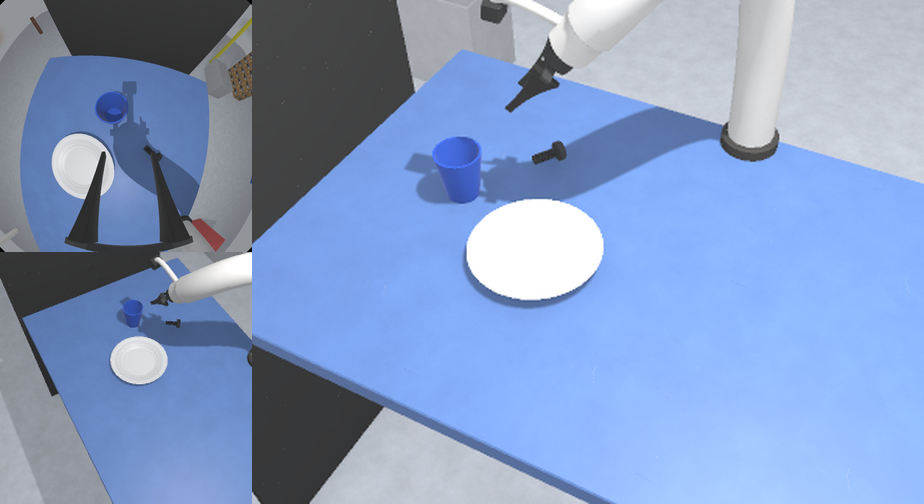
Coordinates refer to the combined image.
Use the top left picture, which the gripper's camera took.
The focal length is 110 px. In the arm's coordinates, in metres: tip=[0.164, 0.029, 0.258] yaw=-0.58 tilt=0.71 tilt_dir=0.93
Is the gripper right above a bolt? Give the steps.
Bolt: at (149, 151)
Going straight down, the gripper lands at: (125, 146)
Error right in the image ≈ 0.059 m
Error up in the image ≈ -0.014 m
Image right, in the arm's axes = (cos(yaw), sin(yaw)) = (cos(-0.58), sin(-0.58)) = (0.836, -0.548)
Image up, in the arm's axes = (-sin(yaw), cos(yaw)) = (0.548, 0.836)
Move = error right · image right + error up · image up = 0.059 · (0.836, -0.548) + (-0.014) · (0.548, 0.836) = (0.042, -0.044) m
Target = tip + move = (0.164, 0.029) + (0.042, -0.044) = (0.206, -0.015) m
Length of the move = √(0.042² + (-0.044)²) = 0.061 m
Lined up (within 0.02 m)? 0.061 ≥ 0.02, so no
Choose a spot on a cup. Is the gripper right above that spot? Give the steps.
Cup: at (111, 107)
Going straight down, the gripper lands at: (125, 146)
Error right in the image ≈ -0.035 m
Error up in the image ≈ 0.105 m
Image right, in the arm's axes = (cos(yaw), sin(yaw)) = (cos(-0.58), sin(-0.58)) = (0.836, -0.548)
Image up, in the arm's axes = (-sin(yaw), cos(yaw)) = (0.548, 0.836)
Move = error right · image right + error up · image up = -0.035 · (0.836, -0.548) + 0.105 · (0.548, 0.836) = (0.028, 0.107) m
Target = tip + move = (0.164, 0.029) + (0.028, 0.107) = (0.192, 0.136) m
Length of the move = √(0.028² + 0.107²) = 0.111 m
Lined up (within 0.02 m)? 0.111 ≥ 0.02, so no
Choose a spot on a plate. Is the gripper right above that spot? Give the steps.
Plate: at (80, 164)
Going straight down, the gripper lands at: (125, 146)
Error right in the image ≈ -0.123 m
Error up in the image ≈ -0.051 m
Image right, in the arm's axes = (cos(yaw), sin(yaw)) = (cos(-0.58), sin(-0.58)) = (0.836, -0.548)
Image up, in the arm's axes = (-sin(yaw), cos(yaw)) = (0.548, 0.836)
Move = error right · image right + error up · image up = -0.123 · (0.836, -0.548) + (-0.051) · (0.548, 0.836) = (-0.131, 0.025) m
Target = tip + move = (0.164, 0.029) + (-0.131, 0.025) = (0.033, 0.054) m
Length of the move = √((-0.131)² + 0.025²) = 0.133 m
Lined up (within 0.02 m)? 0.133 ≥ 0.02, so no
